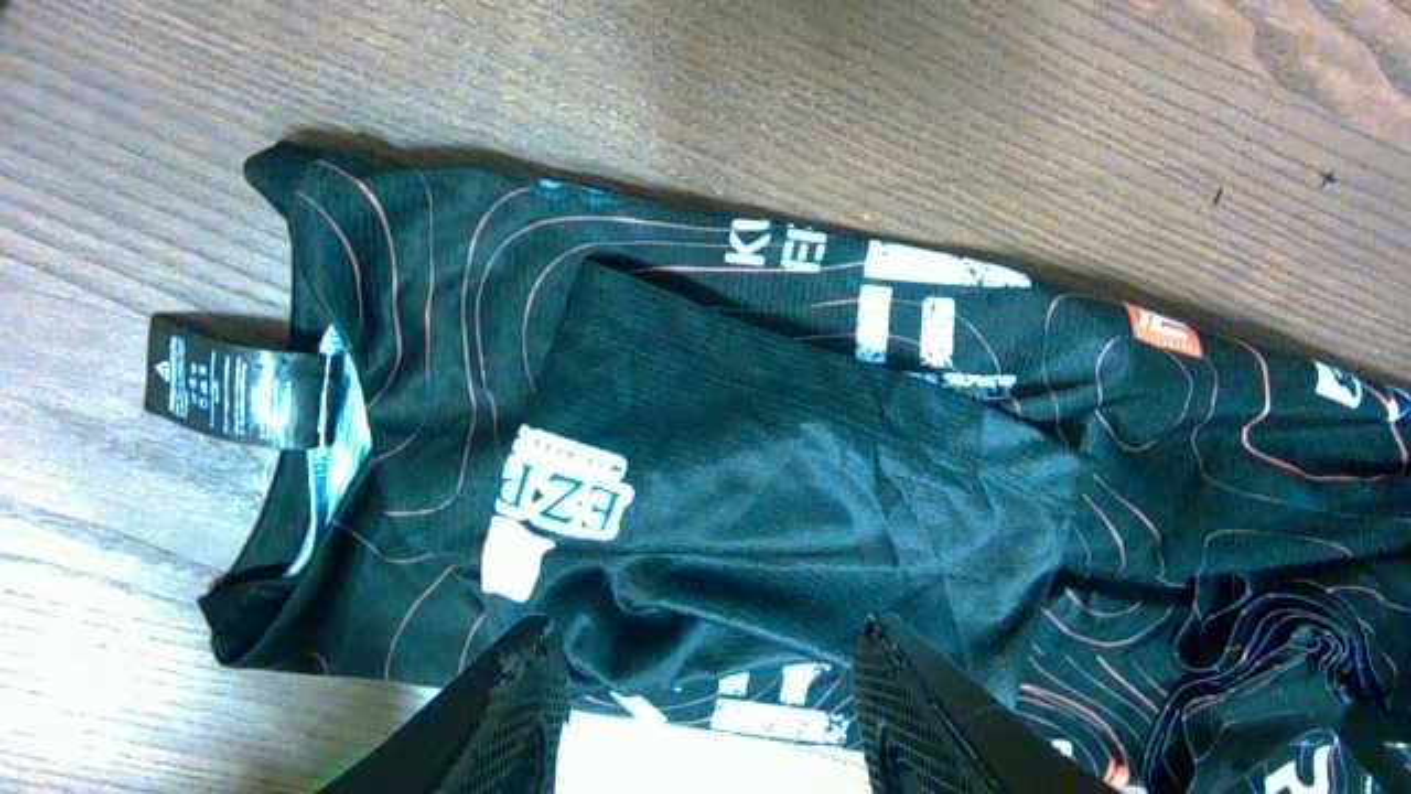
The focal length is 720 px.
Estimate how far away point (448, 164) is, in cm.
20.0
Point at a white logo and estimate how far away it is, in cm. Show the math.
Pixel: (554, 508)
Endpoints: (496, 505), (605, 540)
Apparent span = sqrt((605 - 496)^2 + (540 - 505)^2) = 114 px
Physical span: about 3.2 cm
Distance from the camera = focal length * physical span / apparent span = 720 * 3.2 / 114 = 20.2 cm
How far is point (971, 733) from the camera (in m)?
0.06
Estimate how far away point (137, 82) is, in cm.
18.5
